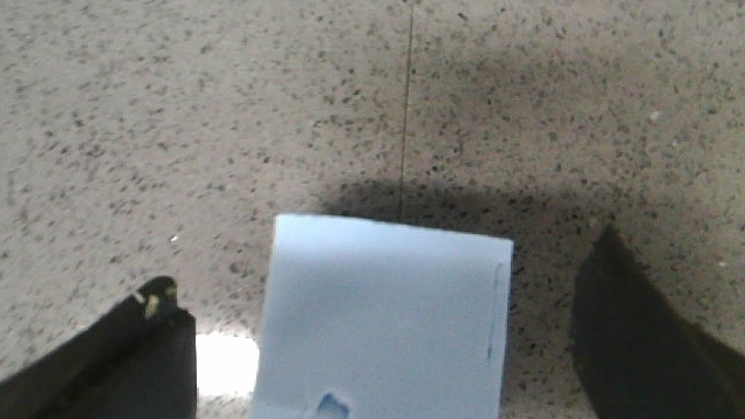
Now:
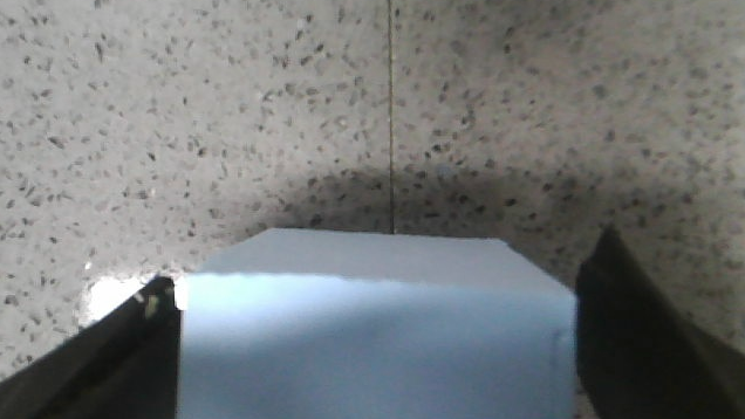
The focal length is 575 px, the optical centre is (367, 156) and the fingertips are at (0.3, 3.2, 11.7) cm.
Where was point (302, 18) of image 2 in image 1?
[346, 70]
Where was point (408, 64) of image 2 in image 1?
[418, 108]
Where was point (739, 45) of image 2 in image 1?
[653, 110]
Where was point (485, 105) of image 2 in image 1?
[471, 140]
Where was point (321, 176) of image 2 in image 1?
[350, 182]
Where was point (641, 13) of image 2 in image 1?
[584, 84]
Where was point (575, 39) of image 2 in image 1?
[537, 99]
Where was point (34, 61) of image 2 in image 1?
[153, 88]
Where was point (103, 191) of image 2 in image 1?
[193, 183]
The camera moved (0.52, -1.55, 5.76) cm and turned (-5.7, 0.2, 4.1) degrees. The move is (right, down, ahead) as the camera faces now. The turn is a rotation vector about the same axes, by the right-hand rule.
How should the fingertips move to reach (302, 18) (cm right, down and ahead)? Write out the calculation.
In image 1: (346, 70)
Lens distortion: small
Corrected for the turn = (346, 70) rotated by (5.7, -0.2, -4.1) degrees = (335, 12)
Parallax in x = 335 - 302 = 33 px
Pixels from centre = 335 - 367 = -32 px
Depth = (focal length * move right - pixels from centre * move ahead) / parallax = (575 * 0.52 - (-32) * 5.76) / 33 = (299 - (-184.32)) / 33 = 483.32 / 33 = 14.6 cm
Right of the camera = (x - centre x) * depth / focal length = (302 - 367) * 14.6 / 575 = -1.7 cm
Down from the camera = (y - centre y) * depth / focal length = (18 - 156) * 14.6 / 575 = -3.5 cm
From the fingertips = (right, down, depth) - fingertips = (-1.7, -3.5, 14.6) - (0.3, 3.2, 11.7) = (-2.0, -6.7, 2.9) cm
If I closed now, would that point be between the fingertips? no
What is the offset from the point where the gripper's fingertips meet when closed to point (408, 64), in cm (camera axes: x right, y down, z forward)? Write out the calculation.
In image 1: (418, 108)
Lens distortion: small
Corrected for the turn = (418, 108) rotated by (5.7, -0.2, -4.1) degrees = (411, 46)
Parallax in y = 46 - 64 = -18 px
Pixels from centre = 46 - 156 = -110 px
Depth = (focal length * move down - pixels from centre * move ahead) / parallax = (575 * (-1.55) - (-110) * 5.76) / (-18) = (-891.25 - (-633.6)) / (-18) = -257.65 / (-18) = 14.3 cm
Right of the camera = (x - centre x) * depth / focal length = (408 - 367) * 14.3 / 575 = 1.0 cm
Down from the camera = (y - centre y) * depth / focal length = (64 - 156) * 14.3 / 575 = -2.3 cm
From the fingertips = (right, down, depth) - fingertips = (1.0, -2.3, 14.3) - (0.3, 3.2, 11.7) = (0.7, -5.5, 2.6) cm
If I closed now, would that point be between the fingertips? no
